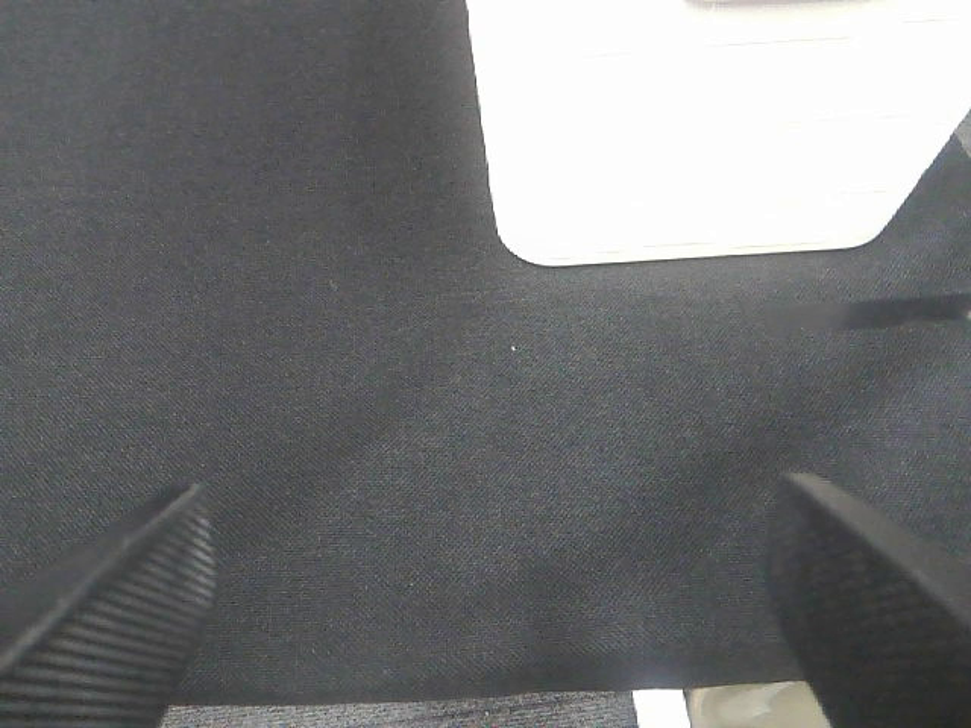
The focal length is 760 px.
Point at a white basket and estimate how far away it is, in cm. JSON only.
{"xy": [698, 135], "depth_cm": 34.1}
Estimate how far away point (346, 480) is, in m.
0.361
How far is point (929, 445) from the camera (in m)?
0.365
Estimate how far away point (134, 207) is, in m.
0.458
